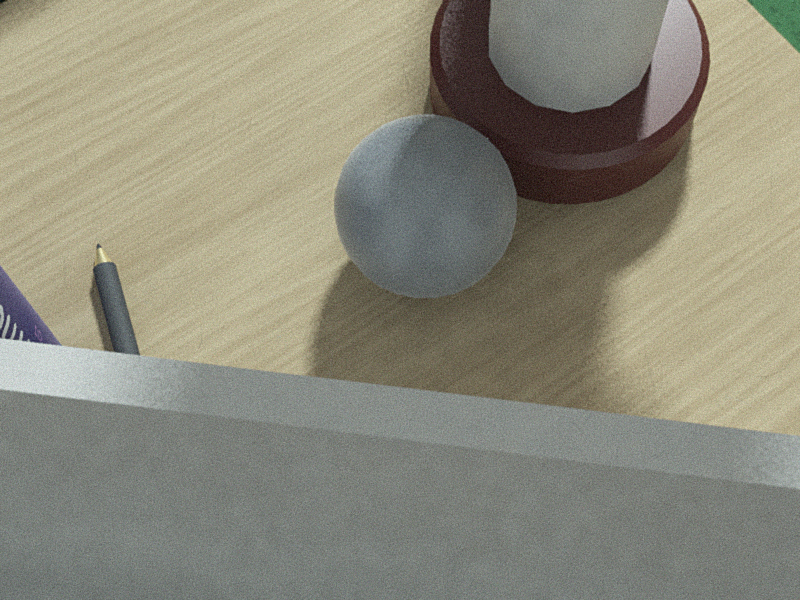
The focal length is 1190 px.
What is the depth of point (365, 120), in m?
0.491
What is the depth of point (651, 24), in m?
0.416
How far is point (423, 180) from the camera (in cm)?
40.3
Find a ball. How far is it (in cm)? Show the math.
Pixel: (425, 206)
Edge pixels: (334, 206), (516, 206)
Apparent size = 516 - 334 = 182 px
Actual size ≈ 6.4 cm
Distance from the camera = focal length * actual size / apparent size = 1190 * 6.4 / 182 = 41.8 cm
